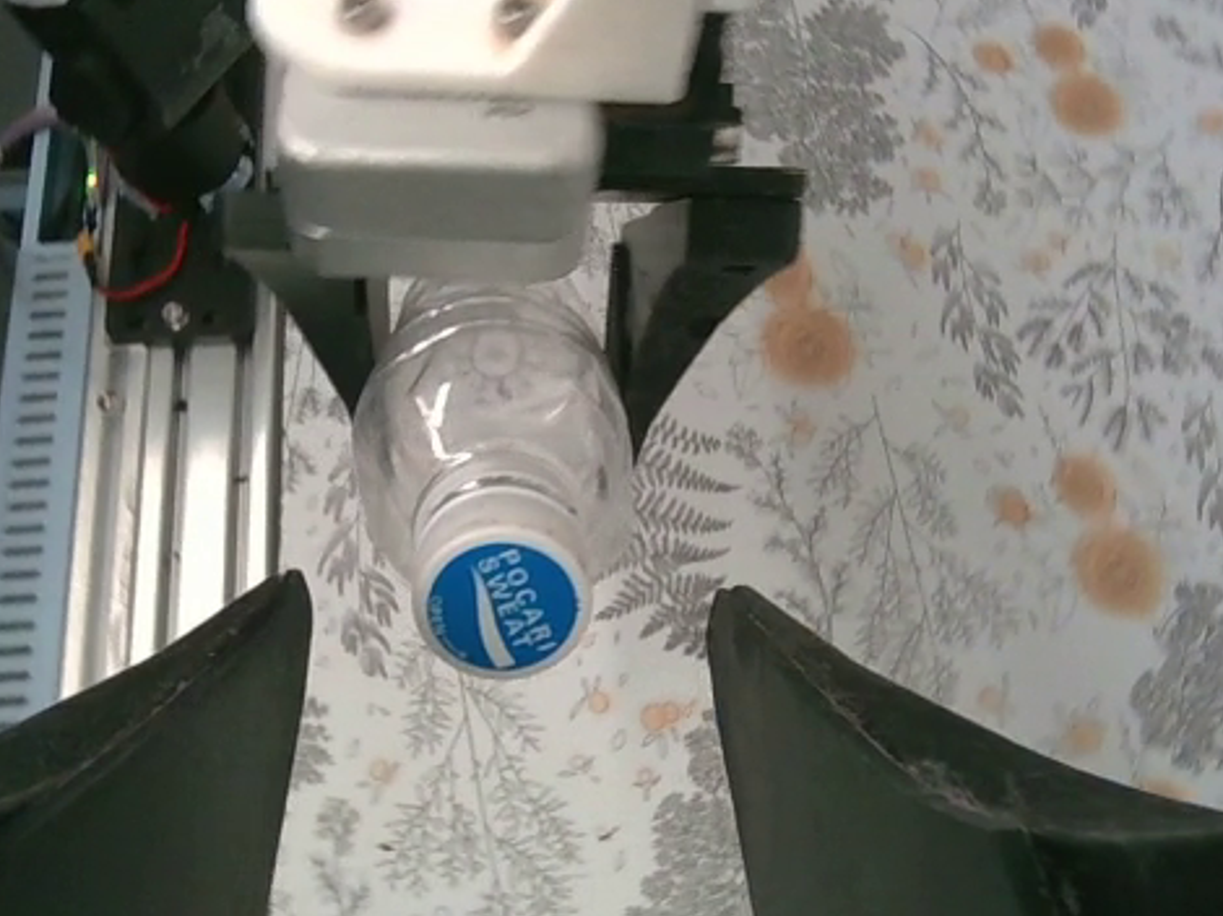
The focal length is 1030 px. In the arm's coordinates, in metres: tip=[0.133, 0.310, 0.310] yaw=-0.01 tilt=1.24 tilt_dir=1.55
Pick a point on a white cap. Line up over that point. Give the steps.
White cap: at (500, 584)
Where the gripper would land: (507, 636)
Offset right in the image ≈ -0.002 m
Offset up in the image ≈ 0.007 m
Image right, in the arm's axes = (cos(yaw), sin(yaw)) = (cos(-0.01), sin(-0.01)) = (1.000, -0.010)
Image up, in the arm's axes = (-sin(yaw), cos(yaw)) = (0.010, 1.000)
Move = offset right * image right + offset up * image up = -0.002 * (1.000, -0.010) + 0.007 * (0.010, 1.000) = (-0.002, 0.007) m
New position = tip + move = (0.133, 0.310) + (-0.002, 0.007) = (0.131, 0.317) m
Length of the move = sqrt((-0.002)^2 + 0.007^2) = 0.007 m
Lined up to begin with (within 0.02 m)? 0.007 < 0.02, so yes
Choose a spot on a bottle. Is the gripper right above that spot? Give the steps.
Bottle: at (490, 420)
Where the gripper would land: (507, 636)
Offset right in the image ≈ -0.004 m
Offset up in the image ≈ 0.044 m
Image right, in the arm's axes = (cos(yaw), sin(yaw)) = (cos(-0.01), sin(-0.01)) = (1.000, -0.010)
Image up, in the arm's axes = (-sin(yaw), cos(yaw)) = (0.010, 1.000)
Move = offset right * image right + offset up * image up = -0.004 * (1.000, -0.010) + 0.044 * (0.010, 1.000) = (-0.004, 0.044) m
New position = tip + move = (0.133, 0.310) + (-0.004, 0.044) = (0.129, 0.354) m
Length of the move = sqrt((-0.004)^2 + 0.044^2) = 0.044 m
Lined up (within 0.02 m)? 0.044 >= 0.02, so no
